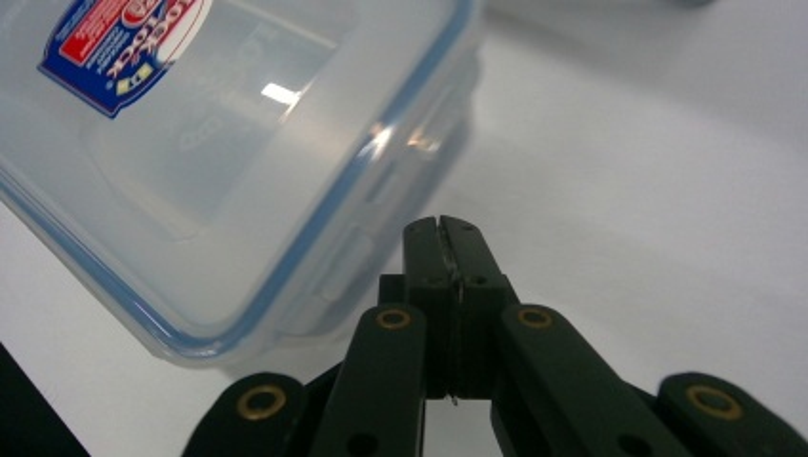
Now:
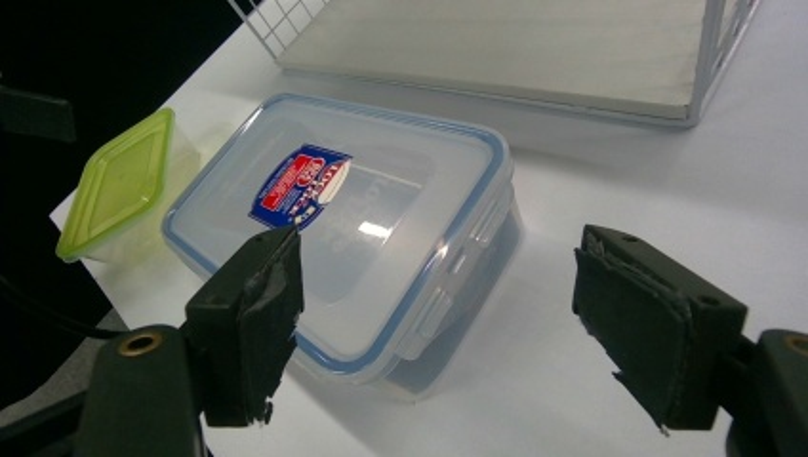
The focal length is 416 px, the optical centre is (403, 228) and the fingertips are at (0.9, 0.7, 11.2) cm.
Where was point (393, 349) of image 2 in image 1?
[276, 322]
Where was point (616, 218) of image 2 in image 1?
[593, 123]
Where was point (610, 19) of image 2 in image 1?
out of view
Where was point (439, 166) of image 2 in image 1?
[365, 15]
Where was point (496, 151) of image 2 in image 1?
[460, 2]
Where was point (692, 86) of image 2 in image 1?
out of view
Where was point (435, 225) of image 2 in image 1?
[354, 119]
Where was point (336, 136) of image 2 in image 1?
out of view
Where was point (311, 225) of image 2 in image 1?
[144, 99]
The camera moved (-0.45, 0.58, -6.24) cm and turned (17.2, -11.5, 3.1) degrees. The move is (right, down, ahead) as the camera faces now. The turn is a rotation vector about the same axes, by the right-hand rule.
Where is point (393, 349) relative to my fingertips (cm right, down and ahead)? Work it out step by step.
Same point in image 1: (276, 322)
Lens distortion: small
With the camera's turn undone = (276, 322) rotated by (-17.2, 11.5, -3.1) degrees = (363, 466)
Parallax in y = 466 − 349 = 117 px
Pixels from centre = 466 − 228 = 238 px
Depth = (focal length × move down − pixels from centre × move ahead) / parallax = (416 × 0.58 − 238 × (-6.24)) / 117 = (241.28 − (-1485.12)) / 117 = 1726.4 / 117 = 14.8 cm
Right of the camera = (x − centre x) × depth / focal length = (393 − 403) × 14.8 / 416 = -0.4 cm
Down from the camera = (y − centre y) × depth / focal length = (349 − 228) × 14.8 / 416 = 4.3 cm
From the fingertips = (right, down, depth) − fingertips = (-0.4, 4.3, 14.8) − (0.9, 0.7, 11.2) = (-1.3, 3.6, 3.6) cm
Between the fingers? no
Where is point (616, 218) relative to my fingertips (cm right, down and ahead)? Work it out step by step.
Same point in image 1: (593, 123)
Lens distortion: small
With the camera's turn undone = (593, 123) rotated by (-17.2, 11.5, -3.1) degrees = (693, 232)
Parallax in x = 693 − 616 = 77 px
Pixels from centre = 693 − 403 = 290 px
Depth = (focal length × move right − pixels from centre × move ahead) / parallax = (416 × (-0.45) − 290 × (-6.24)) / 77 = (-187.2 − (-1809.6)) / 77 = 1622.4 / 77 = 21.1 cm
Right of the camera = (x − centre x) × depth / focal length = (616 − 403) × 21.1 / 416 = 10.8 cm
Down from the camera = (y − centre y) × depth / focal length = (218 − 228) × 21.1 / 416 = -0.5 cm
From the fingertips = (right, down, depth) − fingertips = (10.8, -0.5, 21.1) − (0.9, 0.7, 11.2) = (9.9, -1.2, 9.9) cm
Between the fingers? no
